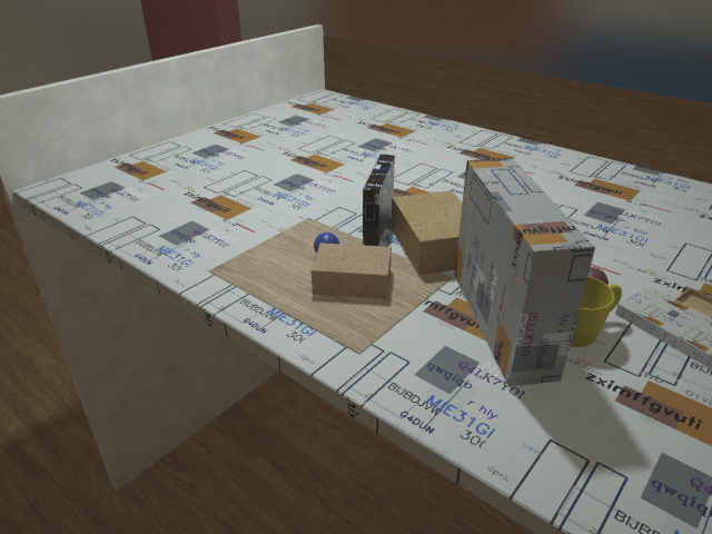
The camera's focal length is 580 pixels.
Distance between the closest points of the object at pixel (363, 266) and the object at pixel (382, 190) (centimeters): 6
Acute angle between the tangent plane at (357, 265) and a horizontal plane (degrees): 0
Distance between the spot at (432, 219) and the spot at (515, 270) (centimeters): 27
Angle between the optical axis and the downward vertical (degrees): 57
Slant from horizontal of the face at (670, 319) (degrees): 0
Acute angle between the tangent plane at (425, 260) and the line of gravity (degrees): 0
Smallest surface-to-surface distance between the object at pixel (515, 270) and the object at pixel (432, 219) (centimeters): 1
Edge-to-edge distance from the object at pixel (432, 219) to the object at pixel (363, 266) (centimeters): 3
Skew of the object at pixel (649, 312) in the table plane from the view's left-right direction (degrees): 56
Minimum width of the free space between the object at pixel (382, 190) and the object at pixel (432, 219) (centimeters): 1
